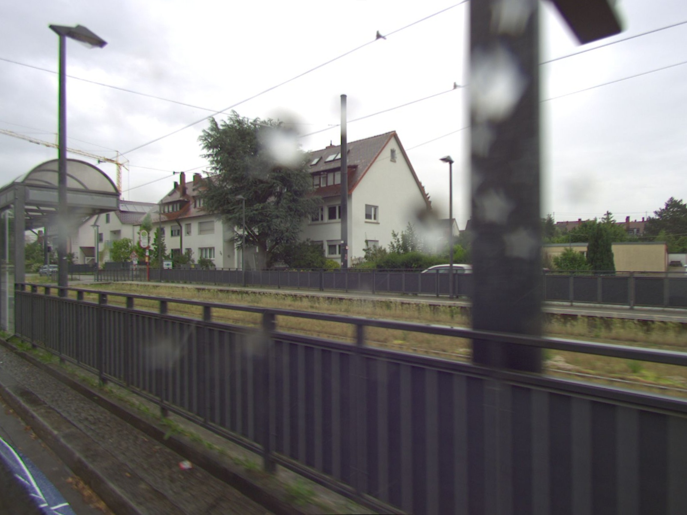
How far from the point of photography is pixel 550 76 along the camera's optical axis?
149 centimetres

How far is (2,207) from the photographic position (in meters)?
7.97

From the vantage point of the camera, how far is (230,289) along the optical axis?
21204mm

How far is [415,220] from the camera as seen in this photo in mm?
38998

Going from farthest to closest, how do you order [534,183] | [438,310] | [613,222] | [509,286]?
[613,222] > [509,286] > [438,310] > [534,183]

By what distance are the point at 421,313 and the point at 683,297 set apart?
6277 mm

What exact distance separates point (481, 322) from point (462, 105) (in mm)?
9246

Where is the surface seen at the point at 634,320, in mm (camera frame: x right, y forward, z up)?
(5759, 8222, -1225)

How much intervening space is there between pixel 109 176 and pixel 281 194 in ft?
85.2

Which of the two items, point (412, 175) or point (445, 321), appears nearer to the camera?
point (445, 321)

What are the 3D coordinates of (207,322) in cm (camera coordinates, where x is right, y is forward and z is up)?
(-354, 1134, -164)

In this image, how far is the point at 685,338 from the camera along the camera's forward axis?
7587 mm

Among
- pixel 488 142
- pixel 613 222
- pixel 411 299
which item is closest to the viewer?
pixel 488 142

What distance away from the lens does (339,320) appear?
34.9 feet

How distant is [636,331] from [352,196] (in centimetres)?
2584

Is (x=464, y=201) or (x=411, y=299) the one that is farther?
(x=411, y=299)

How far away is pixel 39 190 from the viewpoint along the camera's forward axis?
24.8 ft

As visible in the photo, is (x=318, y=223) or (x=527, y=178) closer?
(x=527, y=178)

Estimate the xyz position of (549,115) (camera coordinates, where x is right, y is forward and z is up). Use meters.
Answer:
(0.74, 1.51, 0.50)

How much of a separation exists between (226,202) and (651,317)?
28756mm

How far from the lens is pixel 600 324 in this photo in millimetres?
8767

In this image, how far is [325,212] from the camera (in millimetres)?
34647

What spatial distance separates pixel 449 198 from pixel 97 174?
9.72 m
